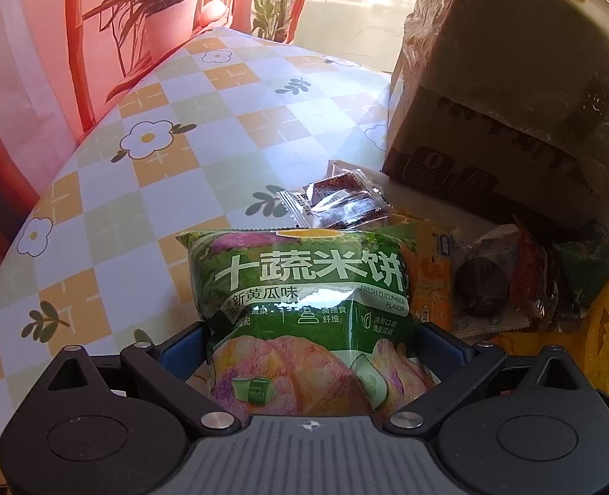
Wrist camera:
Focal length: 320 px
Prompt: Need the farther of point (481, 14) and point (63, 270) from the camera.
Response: Point (63, 270)

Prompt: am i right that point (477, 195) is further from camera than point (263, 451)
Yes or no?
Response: Yes

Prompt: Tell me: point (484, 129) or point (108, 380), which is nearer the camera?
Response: Point (108, 380)

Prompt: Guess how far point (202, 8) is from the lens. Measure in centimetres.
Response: 41.3 cm

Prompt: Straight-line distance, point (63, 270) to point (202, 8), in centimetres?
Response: 47.4 cm

